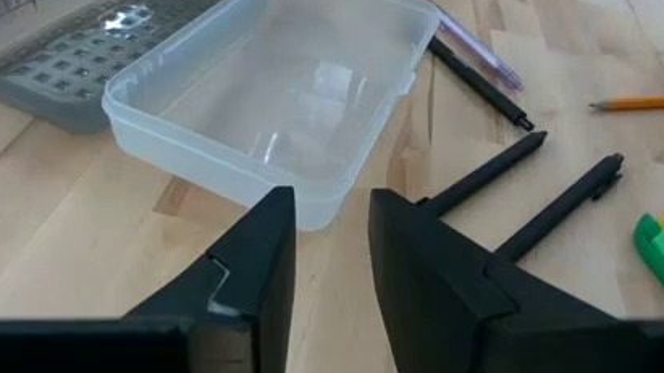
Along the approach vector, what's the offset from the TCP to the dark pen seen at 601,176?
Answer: 163 mm
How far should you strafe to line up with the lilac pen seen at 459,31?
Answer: Right 125 mm
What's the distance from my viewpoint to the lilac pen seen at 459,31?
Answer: 410 mm
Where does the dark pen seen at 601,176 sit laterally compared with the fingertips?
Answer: Right 164 mm
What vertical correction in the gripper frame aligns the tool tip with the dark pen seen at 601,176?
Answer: Down 73 mm
